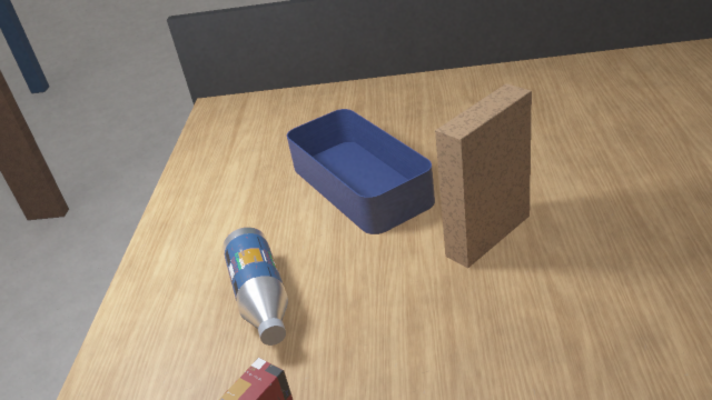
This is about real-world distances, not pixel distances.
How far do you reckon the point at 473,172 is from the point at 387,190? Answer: Approx. 6.1 inches.
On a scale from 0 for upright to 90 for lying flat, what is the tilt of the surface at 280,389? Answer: Approx. 0 degrees.
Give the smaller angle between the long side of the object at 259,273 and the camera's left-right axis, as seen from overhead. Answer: Approx. 72 degrees.
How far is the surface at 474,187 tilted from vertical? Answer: Approx. 0 degrees.
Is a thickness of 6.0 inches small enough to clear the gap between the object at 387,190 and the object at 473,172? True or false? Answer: False.
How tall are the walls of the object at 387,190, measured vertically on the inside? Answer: Approx. 2.5 inches.
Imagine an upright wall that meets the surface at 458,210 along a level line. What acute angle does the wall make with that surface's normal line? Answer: Approx. 90 degrees.
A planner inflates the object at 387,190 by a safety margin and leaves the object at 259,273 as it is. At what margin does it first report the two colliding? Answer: Approx. 5.0 inches.
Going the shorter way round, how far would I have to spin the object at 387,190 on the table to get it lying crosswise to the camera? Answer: Approx. 58 degrees.
